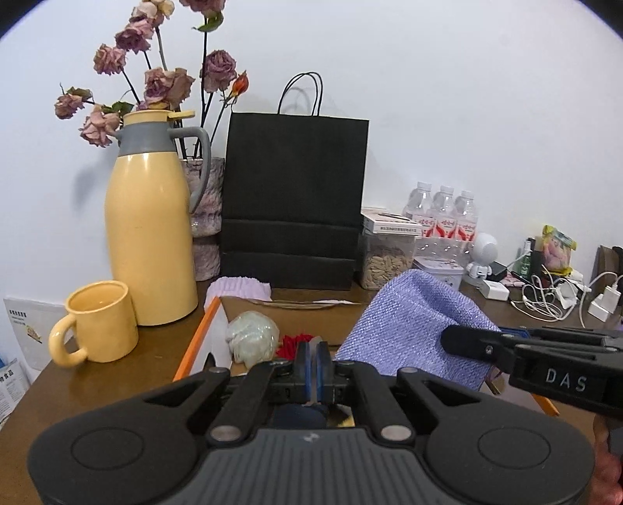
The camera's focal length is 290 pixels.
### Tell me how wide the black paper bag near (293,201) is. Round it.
25 cm

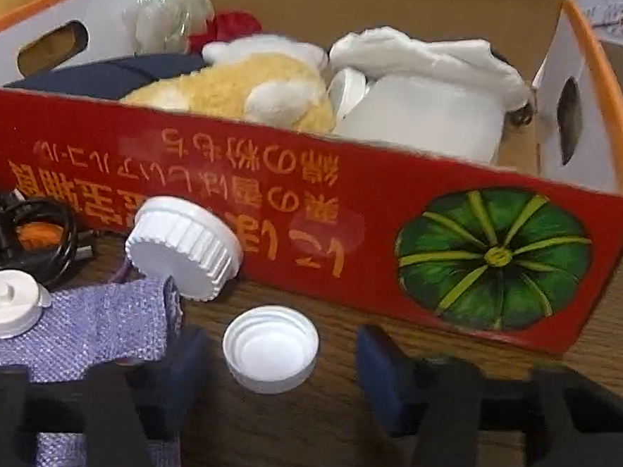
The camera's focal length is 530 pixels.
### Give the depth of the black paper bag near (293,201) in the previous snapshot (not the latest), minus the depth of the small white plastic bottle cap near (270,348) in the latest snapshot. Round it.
34 cm

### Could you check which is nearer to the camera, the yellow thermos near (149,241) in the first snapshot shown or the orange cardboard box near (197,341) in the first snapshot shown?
The orange cardboard box

